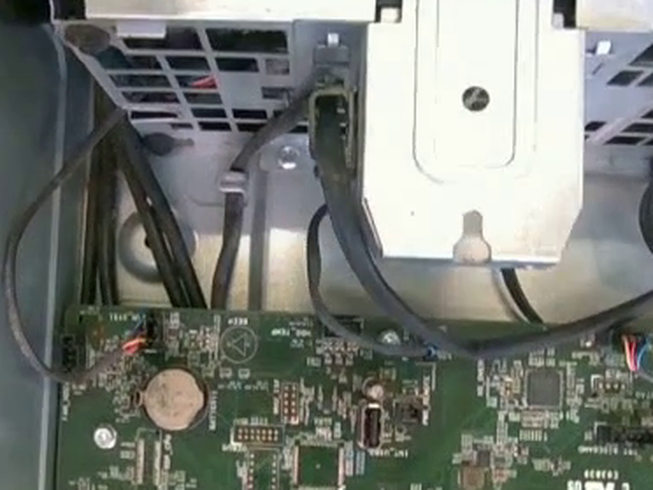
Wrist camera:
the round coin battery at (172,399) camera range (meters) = 0.22
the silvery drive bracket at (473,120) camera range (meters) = 0.16
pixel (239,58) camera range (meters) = 0.19
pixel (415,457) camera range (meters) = 0.23
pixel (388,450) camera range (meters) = 0.23
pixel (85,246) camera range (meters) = 0.25
